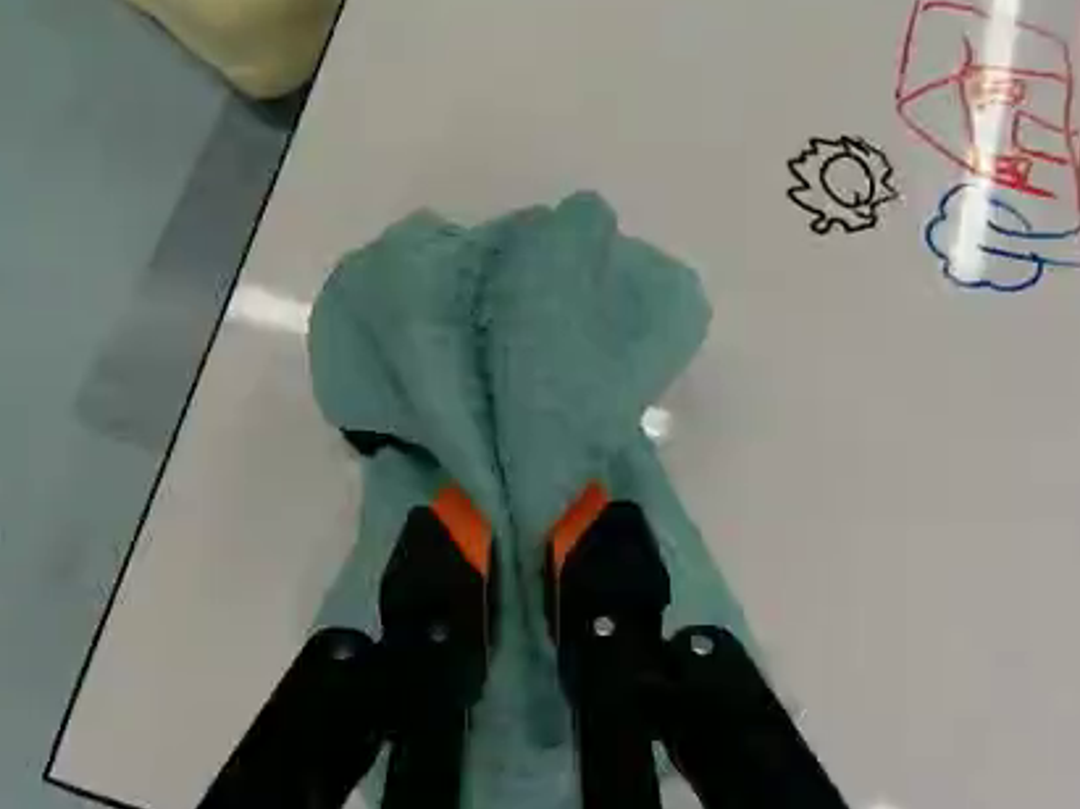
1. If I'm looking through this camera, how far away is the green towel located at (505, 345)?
Around 17.1 centimetres.
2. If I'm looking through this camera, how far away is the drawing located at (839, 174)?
Around 28.7 centimetres.
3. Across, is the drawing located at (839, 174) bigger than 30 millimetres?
Yes
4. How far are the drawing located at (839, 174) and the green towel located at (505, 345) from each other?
That's roughly 20.8 centimetres.
